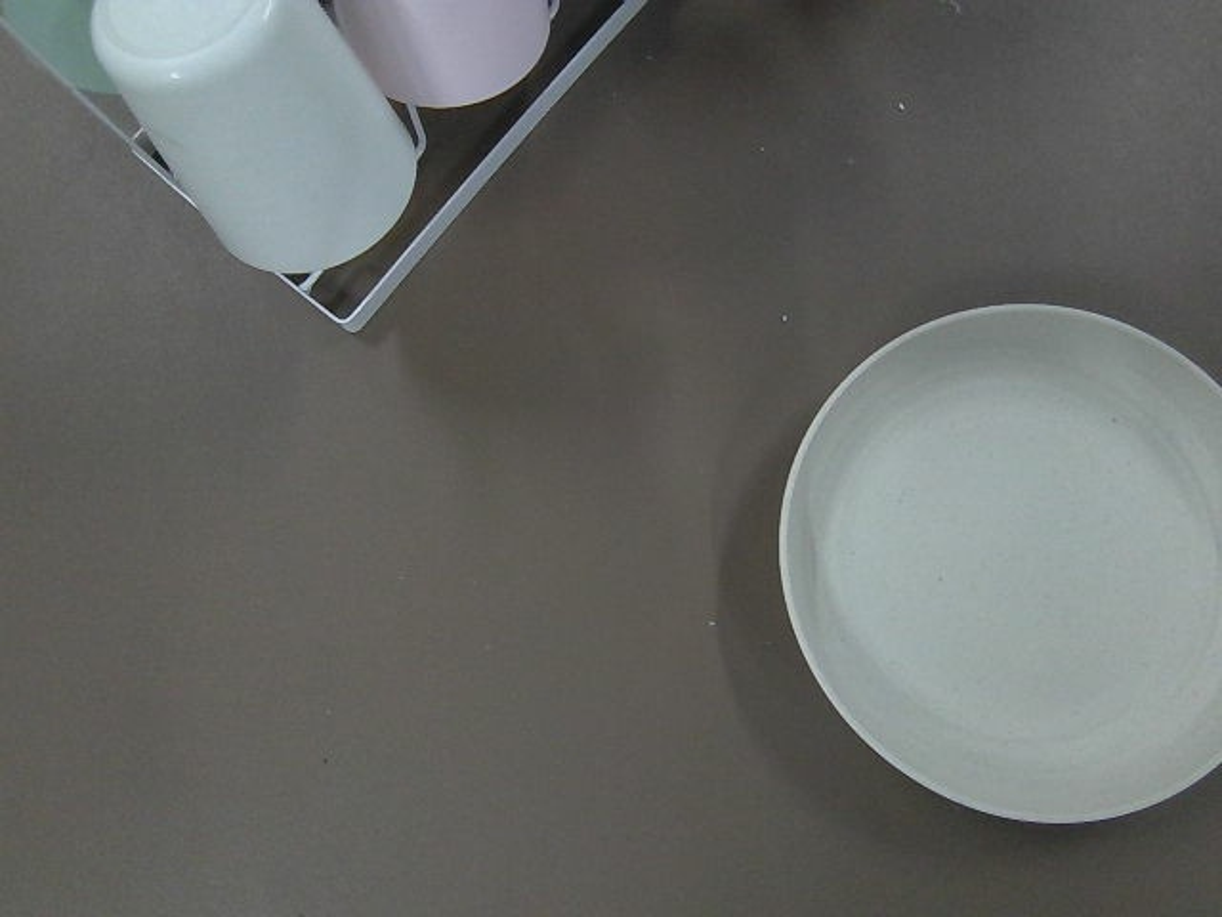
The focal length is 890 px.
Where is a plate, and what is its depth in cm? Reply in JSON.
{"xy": [1003, 507], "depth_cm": 36.6}
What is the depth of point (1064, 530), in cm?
36.3
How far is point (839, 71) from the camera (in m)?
0.398
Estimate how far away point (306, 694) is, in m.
0.368
